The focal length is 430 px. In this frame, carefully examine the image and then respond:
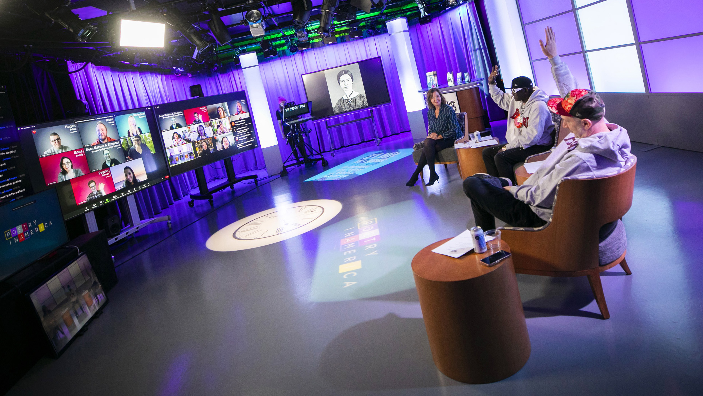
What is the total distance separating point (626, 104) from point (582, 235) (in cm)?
421

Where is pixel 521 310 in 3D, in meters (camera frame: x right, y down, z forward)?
(0.76, 0.50, 1.92)

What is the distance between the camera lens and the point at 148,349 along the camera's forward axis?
114 inches

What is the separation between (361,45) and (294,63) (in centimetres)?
187

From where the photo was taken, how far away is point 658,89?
15.5ft

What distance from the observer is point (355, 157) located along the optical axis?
9.62 metres

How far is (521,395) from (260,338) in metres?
1.58

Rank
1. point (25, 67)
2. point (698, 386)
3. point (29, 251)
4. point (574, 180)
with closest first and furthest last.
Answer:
point (698, 386), point (574, 180), point (29, 251), point (25, 67)

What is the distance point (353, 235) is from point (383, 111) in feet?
26.0

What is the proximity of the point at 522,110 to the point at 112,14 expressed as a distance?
4995 millimetres

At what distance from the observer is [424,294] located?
1888mm

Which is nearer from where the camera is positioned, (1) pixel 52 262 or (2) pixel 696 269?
(2) pixel 696 269

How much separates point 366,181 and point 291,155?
11.2 ft

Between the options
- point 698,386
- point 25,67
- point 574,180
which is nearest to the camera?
point 698,386

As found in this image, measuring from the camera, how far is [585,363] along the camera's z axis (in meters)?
1.83

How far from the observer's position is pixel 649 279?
2.35 m

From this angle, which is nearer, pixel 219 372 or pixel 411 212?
pixel 219 372

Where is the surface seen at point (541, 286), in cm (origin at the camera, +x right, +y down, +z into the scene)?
(111, 52, 253)

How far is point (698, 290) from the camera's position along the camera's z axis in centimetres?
215

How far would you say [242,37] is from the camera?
9.52 meters

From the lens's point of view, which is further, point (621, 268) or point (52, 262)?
point (52, 262)

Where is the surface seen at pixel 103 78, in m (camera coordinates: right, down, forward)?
(-4.27, -2.06, 7.43)

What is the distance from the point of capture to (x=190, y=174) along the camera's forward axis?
9.80m
